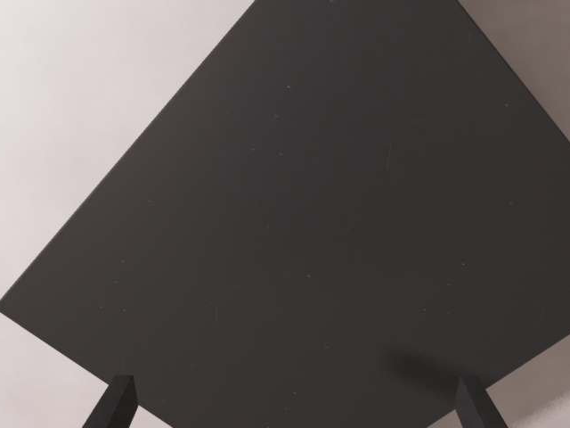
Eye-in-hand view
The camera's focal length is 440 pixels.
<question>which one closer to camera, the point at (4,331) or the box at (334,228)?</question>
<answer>box at (334,228)</answer>
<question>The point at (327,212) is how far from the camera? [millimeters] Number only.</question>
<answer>160</answer>
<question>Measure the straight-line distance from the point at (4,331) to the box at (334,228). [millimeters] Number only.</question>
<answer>234</answer>
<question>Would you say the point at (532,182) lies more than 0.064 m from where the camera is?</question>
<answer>Yes</answer>
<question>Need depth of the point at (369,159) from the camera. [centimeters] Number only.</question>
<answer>15.1</answer>
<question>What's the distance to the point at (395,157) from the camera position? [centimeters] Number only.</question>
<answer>15.0</answer>
